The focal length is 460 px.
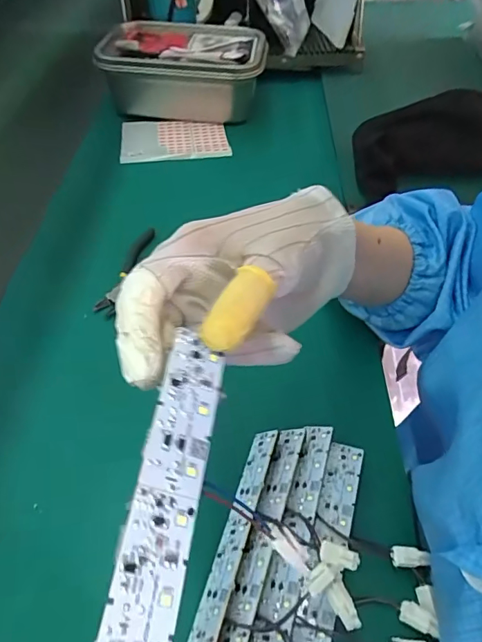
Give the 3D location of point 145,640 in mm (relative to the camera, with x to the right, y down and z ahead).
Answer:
(-29, 98, 146)

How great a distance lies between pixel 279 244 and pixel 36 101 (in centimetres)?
83.5

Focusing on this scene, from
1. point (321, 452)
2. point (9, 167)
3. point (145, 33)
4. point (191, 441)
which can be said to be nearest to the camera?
point (191, 441)

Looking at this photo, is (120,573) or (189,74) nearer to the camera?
(120,573)

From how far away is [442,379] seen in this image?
335 millimetres

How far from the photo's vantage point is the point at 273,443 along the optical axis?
13.50 inches

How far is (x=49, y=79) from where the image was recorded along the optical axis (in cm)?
80.8

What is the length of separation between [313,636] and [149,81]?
2.221 feet

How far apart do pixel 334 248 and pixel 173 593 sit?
6.76 inches

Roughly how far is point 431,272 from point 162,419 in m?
0.265

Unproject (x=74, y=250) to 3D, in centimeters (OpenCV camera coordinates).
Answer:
(-24.6, -10.5, 67.9)

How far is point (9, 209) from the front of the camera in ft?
2.330

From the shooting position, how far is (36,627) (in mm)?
297

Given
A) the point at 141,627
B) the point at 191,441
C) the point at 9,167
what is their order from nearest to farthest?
the point at 141,627
the point at 191,441
the point at 9,167

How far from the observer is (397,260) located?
14.19 inches

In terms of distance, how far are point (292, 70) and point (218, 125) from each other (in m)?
0.242

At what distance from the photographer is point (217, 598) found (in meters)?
0.283

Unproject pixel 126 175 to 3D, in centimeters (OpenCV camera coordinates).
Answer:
(-15.9, -20.2, 63.2)

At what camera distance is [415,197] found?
387 millimetres

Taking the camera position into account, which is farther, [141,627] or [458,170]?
[458,170]

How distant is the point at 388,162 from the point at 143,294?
0.435 meters

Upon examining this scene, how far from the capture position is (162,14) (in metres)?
0.874

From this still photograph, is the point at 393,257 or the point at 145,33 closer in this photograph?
the point at 393,257
